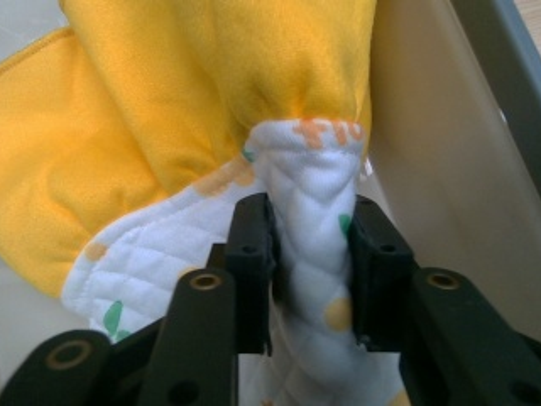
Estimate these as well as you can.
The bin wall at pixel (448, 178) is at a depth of 11.6cm.
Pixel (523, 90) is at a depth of 8.4cm.
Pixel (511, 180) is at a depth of 9.2cm.
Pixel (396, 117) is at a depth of 13.3cm.
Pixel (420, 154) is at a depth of 12.7cm.
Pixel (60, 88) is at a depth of 12.7cm.
